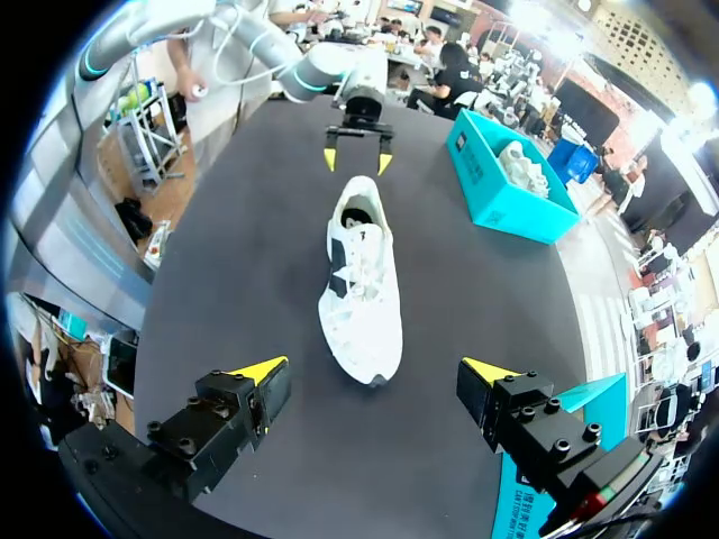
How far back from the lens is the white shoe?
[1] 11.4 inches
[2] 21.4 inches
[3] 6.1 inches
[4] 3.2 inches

[1]

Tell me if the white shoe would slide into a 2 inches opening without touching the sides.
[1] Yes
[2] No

[2]

